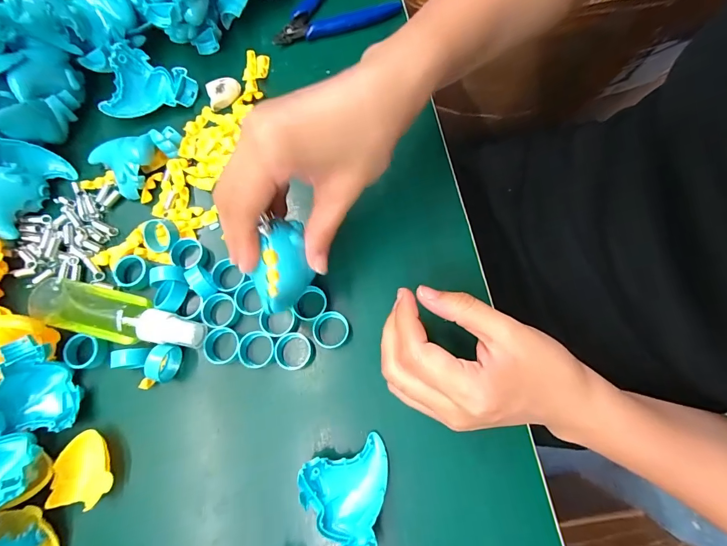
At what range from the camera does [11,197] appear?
0.952 feet

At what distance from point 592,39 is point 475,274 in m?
0.404

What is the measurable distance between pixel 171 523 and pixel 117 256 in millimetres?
195

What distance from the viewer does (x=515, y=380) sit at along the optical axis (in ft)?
0.627

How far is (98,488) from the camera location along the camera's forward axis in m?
0.240

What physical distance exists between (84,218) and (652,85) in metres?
0.745

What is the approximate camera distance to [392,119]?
0.198m

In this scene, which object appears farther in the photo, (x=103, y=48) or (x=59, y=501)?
(x=103, y=48)

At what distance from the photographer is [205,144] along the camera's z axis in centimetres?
30.2

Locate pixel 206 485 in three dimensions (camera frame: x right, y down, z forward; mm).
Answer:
(-107, 144, 250)

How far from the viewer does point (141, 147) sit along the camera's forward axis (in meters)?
0.295

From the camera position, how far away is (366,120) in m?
0.192

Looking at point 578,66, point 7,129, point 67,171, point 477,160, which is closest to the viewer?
point 7,129

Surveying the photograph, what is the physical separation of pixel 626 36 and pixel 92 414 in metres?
0.691

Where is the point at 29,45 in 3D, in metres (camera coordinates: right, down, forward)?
(-0.270, -0.185, 0.299)

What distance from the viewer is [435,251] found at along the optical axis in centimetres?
29.0

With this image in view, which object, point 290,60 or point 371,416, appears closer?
point 371,416

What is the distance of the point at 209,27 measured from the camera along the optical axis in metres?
0.329

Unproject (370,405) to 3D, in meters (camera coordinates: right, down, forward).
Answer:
(0.005, 0.097, 0.270)

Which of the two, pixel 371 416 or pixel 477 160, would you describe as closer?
pixel 371 416

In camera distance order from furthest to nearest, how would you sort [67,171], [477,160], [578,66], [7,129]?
[578,66], [477,160], [67,171], [7,129]

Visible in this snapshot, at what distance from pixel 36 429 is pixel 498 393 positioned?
0.305 meters

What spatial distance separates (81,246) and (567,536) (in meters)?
0.772
